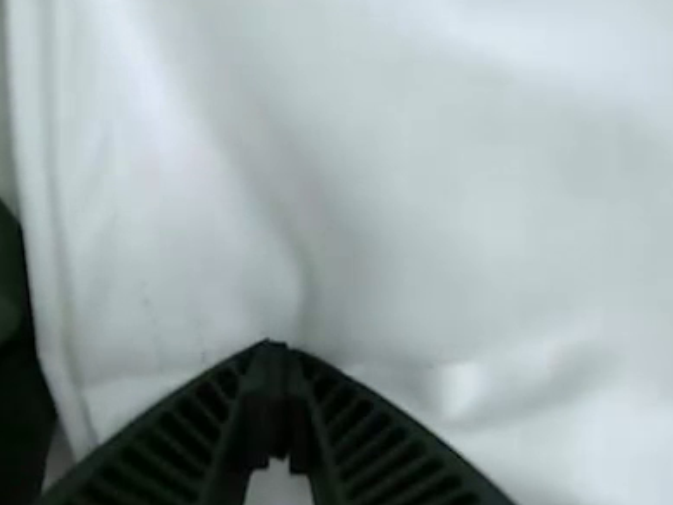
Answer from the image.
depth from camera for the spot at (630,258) 12.5 centimetres.
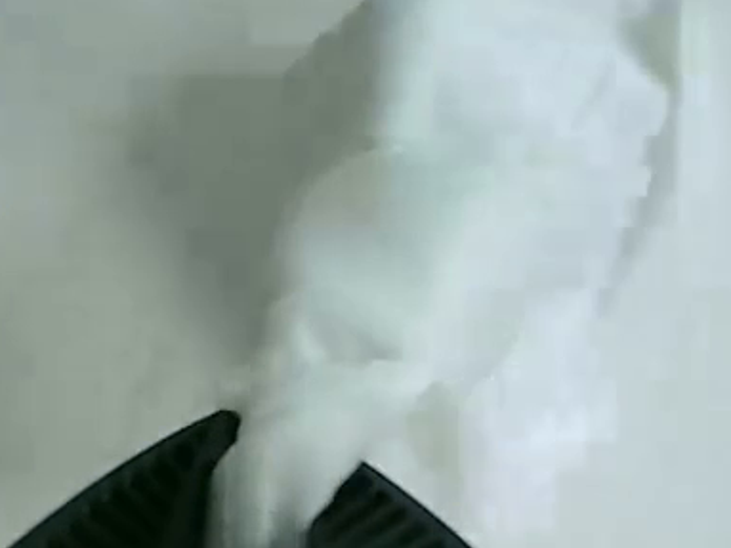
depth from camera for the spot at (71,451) 26.4 centimetres.
